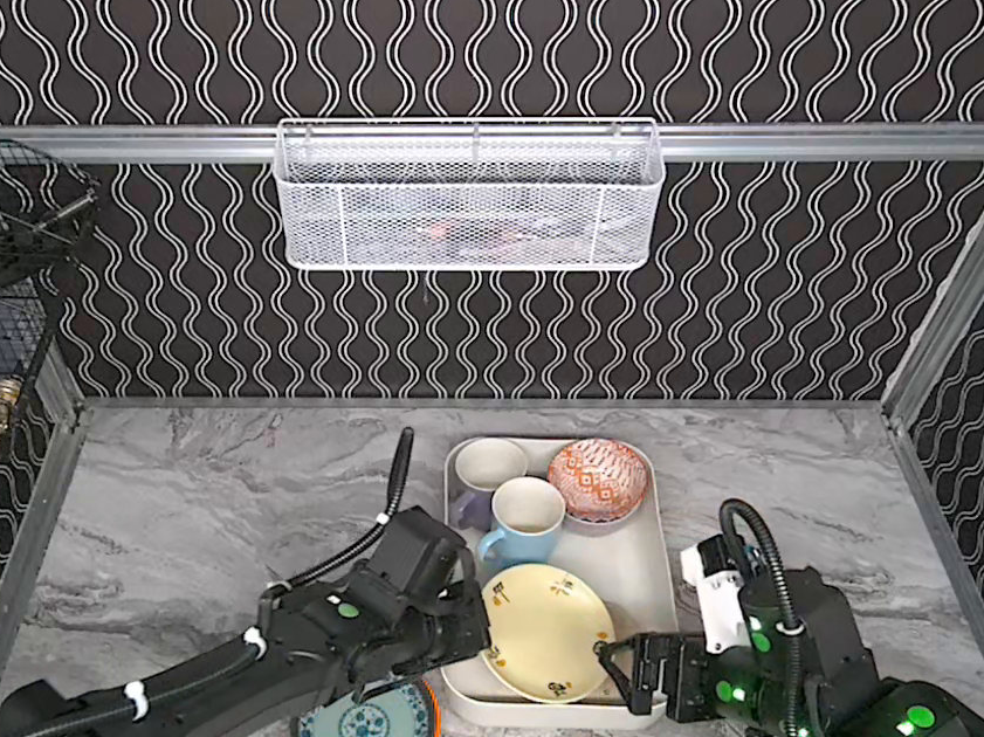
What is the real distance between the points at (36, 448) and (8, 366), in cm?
37.3
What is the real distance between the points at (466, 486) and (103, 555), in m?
0.451
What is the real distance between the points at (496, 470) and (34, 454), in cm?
63.9
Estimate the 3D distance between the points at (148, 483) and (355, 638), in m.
0.635
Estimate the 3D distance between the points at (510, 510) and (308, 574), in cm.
38.6
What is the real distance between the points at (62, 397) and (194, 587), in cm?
38.3
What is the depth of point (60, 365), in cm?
119.5
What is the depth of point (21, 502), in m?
1.164
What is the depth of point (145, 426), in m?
1.212
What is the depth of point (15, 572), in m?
1.112
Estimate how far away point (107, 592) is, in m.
1.035
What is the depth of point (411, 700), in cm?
93.3
